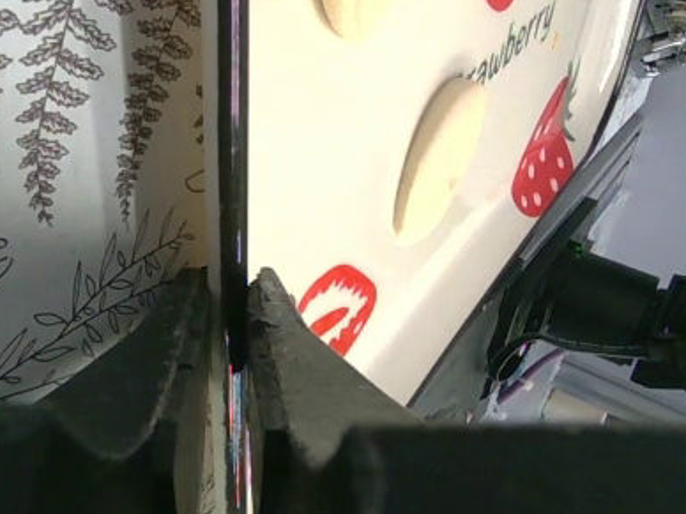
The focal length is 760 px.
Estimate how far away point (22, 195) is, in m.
0.107
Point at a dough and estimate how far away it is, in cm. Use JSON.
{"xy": [441, 154], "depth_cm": 22.8}
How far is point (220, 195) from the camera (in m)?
0.127
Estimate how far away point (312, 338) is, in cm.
10.4
